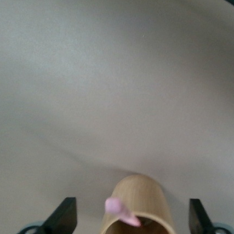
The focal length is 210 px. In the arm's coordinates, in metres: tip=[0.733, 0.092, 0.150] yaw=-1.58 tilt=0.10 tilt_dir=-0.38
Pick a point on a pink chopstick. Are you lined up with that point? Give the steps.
Pink chopstick: at (121, 210)
Where the gripper would land: (137, 166)
Offset right in the picture ≈ -0.014 m
Offset up in the picture ≈ -0.017 m
Picture right, in the arm's axes = (cos(yaw), sin(yaw)) = (cos(-1.58), sin(-1.58)) = (-0.009, -1.000)
Picture up, in the arm's axes = (-sin(yaw), cos(yaw)) = (1.000, -0.009)
Move = offset right · picture right + offset up · picture up = -0.014 · (-0.009, -1.000) + (-0.017) · (1.000, -0.009) = (-0.017, 0.014) m
Goal = tip + move = (0.733, 0.092) + (-0.017, 0.014) = (0.716, 0.106) m
Length of the move = √((-0.017)² + 0.014²) = 0.022 m
Lined up (within 0.02 m)? 0.022 ≥ 0.02, so no
